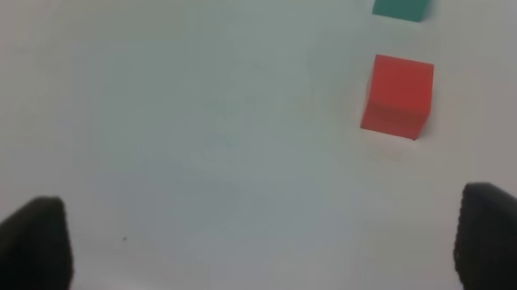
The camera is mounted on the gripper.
Q1. Move the red block at [400, 97], not the camera: which way, horizontally, gets it centred in the image?
A1. left

Q2. Is the gripper's fingertip position short of the red block at [400, 97] after moving 420 millimetres forward? Reply YES or NO.
A2. NO

